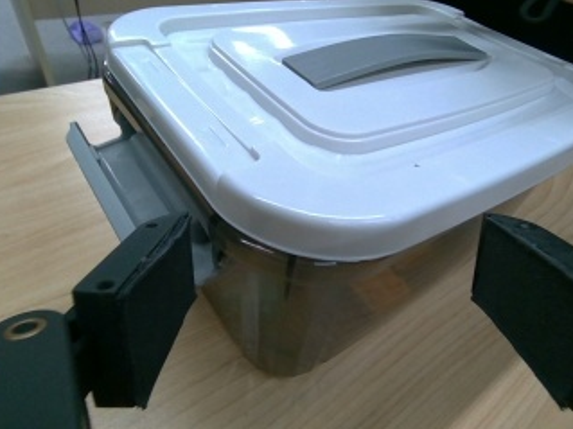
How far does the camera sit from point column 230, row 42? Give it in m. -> 0.188 m
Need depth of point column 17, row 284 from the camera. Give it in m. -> 0.234 m
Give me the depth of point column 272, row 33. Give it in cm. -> 20.3 cm
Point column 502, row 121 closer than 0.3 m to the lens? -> Yes
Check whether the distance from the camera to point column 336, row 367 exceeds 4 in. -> Yes
